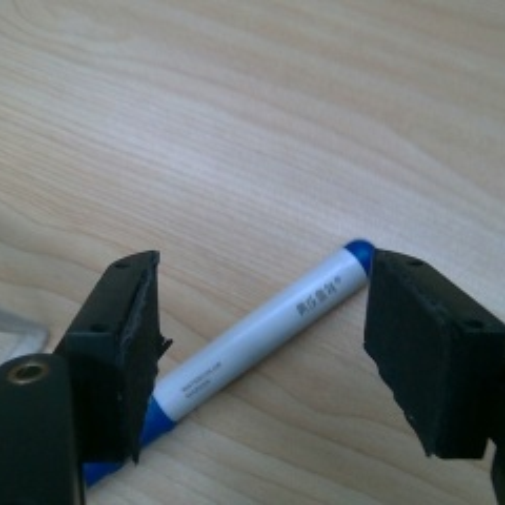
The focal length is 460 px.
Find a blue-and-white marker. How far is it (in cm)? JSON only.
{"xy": [264, 325], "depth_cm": 15.5}
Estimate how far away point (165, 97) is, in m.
0.20
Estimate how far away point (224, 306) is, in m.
0.17
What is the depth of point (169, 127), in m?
0.20
